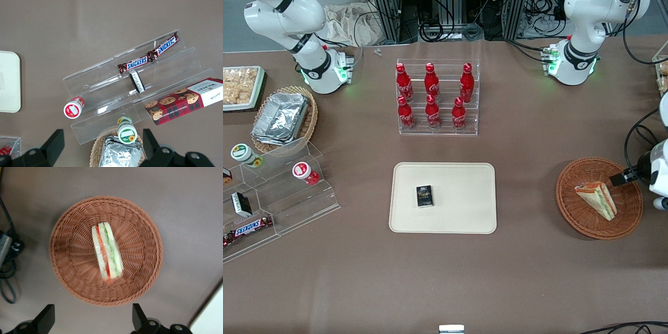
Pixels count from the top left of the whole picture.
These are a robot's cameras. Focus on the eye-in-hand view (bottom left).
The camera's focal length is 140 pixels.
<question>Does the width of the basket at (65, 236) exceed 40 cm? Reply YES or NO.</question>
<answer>NO</answer>
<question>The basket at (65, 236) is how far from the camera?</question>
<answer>The camera is 14 in from the basket at (65, 236).</answer>
